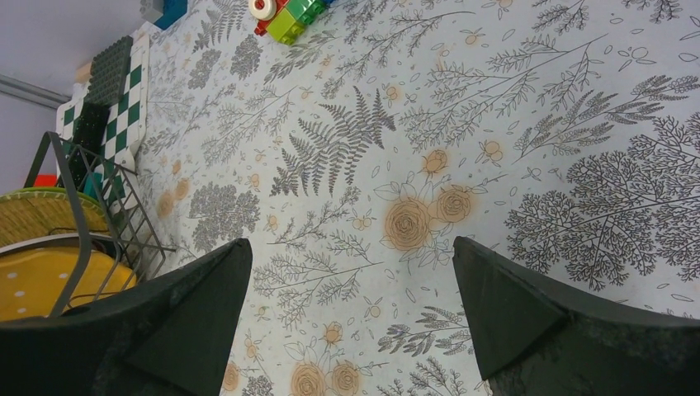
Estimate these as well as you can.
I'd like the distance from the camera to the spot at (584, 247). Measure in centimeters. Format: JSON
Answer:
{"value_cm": 22.7}
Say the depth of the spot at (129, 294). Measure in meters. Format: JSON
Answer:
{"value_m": 0.088}
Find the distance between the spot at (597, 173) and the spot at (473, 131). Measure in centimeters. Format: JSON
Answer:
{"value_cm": 8.9}
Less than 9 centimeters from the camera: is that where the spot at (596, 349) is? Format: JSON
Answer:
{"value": true}
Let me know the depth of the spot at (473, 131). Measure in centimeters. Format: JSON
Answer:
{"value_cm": 28.0}
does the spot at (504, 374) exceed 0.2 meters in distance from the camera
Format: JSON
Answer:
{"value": false}
